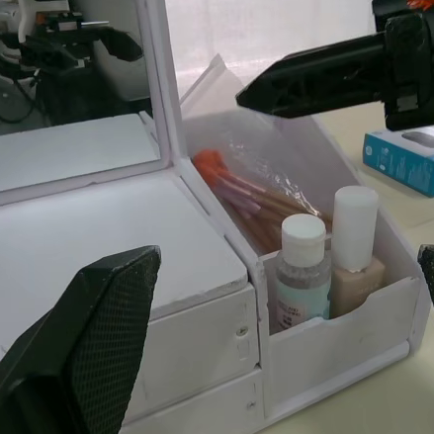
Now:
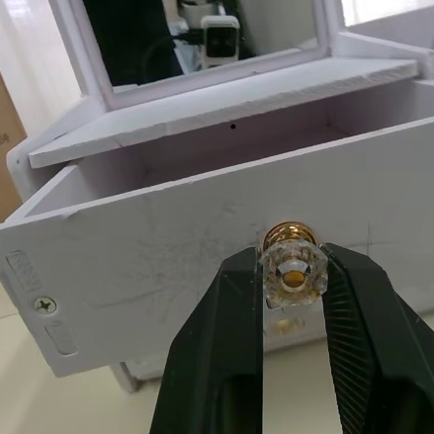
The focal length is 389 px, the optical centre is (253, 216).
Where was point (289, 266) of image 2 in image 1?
out of view
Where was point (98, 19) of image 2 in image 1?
out of view
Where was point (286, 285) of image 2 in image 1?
out of view
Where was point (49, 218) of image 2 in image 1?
out of view
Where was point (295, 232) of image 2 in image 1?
out of view
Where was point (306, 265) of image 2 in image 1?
out of view
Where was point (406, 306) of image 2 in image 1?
on the gripper
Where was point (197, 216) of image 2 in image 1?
out of view
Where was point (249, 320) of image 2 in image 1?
on the gripper
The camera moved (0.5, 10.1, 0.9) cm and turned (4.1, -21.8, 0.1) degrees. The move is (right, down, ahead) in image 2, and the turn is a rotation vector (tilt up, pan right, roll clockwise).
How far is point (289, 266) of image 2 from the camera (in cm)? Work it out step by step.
Match in image 1: out of view, so can't triangulate
Depth by eye ≈ 9.1 cm
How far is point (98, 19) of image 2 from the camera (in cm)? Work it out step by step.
Match in image 1: out of view, so can't triangulate
Depth by eye ≈ 24.8 cm
